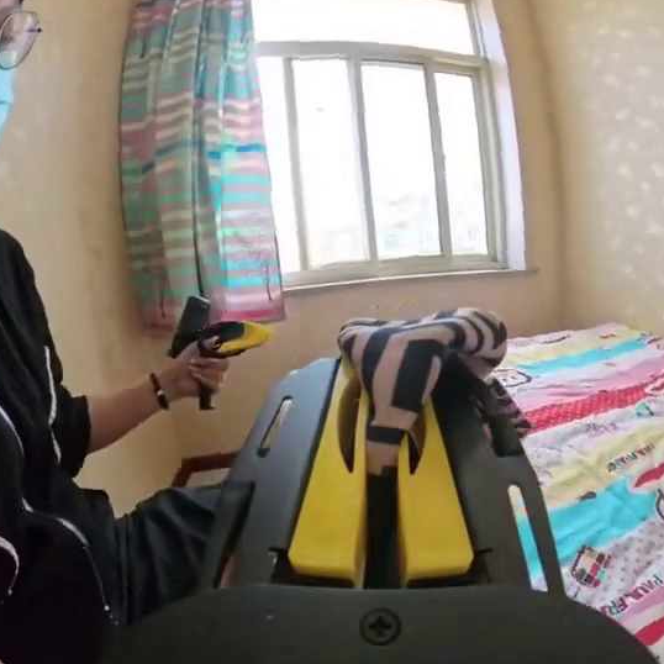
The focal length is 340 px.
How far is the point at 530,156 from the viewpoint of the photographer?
5.697 feet

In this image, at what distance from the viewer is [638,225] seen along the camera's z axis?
1.240 metres

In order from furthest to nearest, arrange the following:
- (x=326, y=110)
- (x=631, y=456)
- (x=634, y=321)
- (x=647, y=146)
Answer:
(x=326, y=110) → (x=634, y=321) → (x=647, y=146) → (x=631, y=456)

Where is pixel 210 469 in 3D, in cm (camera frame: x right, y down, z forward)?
(-73.3, 78.6, 187.9)

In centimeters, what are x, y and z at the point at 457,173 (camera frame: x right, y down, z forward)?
(74.8, -100.2, 194.4)

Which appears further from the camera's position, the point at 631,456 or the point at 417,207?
the point at 417,207

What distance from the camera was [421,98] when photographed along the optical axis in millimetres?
1822

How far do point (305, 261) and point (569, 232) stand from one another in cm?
161.2

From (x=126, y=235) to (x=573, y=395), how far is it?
1.993 meters

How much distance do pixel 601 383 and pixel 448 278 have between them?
1.041 m

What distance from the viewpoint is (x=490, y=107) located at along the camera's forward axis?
181.8 centimetres

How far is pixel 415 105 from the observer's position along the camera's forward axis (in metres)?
1.828

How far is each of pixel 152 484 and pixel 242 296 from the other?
101.1cm

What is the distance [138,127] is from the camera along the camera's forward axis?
1.383m

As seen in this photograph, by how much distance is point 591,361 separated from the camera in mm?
1081

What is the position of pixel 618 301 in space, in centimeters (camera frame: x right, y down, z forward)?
(151.4, -19.7, 143.4)

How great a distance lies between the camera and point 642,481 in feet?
1.468

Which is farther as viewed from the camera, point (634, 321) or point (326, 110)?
point (326, 110)

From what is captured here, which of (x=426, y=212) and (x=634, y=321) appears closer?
(x=634, y=321)

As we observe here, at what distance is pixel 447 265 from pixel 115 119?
75.30 inches

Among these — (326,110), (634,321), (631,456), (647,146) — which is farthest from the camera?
(326,110)

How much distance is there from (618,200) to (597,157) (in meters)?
0.298

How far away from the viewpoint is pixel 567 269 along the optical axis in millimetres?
1827
